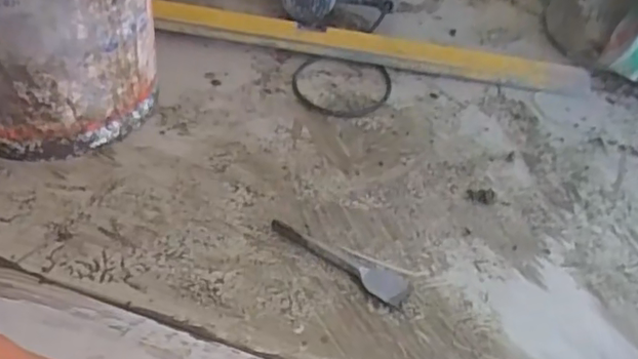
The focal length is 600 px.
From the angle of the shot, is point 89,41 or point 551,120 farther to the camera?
point 551,120

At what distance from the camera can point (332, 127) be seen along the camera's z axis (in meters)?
0.816

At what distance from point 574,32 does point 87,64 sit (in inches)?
29.14

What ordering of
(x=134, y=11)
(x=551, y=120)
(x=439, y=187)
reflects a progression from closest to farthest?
(x=134, y=11) → (x=439, y=187) → (x=551, y=120)

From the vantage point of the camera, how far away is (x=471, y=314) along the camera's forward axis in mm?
632

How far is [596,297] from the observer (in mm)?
659

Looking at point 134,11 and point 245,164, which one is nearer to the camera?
point 134,11

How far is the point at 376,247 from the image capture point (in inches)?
26.89

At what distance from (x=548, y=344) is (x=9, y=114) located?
630mm

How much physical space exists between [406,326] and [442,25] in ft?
1.934

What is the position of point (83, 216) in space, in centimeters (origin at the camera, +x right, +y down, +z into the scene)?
(-26.5, 4.2, 67.8)

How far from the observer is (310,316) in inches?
24.21

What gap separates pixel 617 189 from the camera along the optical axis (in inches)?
30.67

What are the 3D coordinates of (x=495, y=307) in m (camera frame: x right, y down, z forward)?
(0.187, 0.135, 0.638)

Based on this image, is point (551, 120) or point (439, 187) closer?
point (439, 187)

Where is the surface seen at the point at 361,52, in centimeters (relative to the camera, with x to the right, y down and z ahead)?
(6.3, -18.8, 89.6)

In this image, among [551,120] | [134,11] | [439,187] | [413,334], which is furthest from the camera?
[551,120]

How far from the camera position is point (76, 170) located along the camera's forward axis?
2.374ft

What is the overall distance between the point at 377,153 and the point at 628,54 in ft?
1.399

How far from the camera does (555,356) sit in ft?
1.963

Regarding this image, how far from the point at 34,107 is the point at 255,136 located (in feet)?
0.871

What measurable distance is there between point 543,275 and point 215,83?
1.640ft

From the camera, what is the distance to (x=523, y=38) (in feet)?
3.363
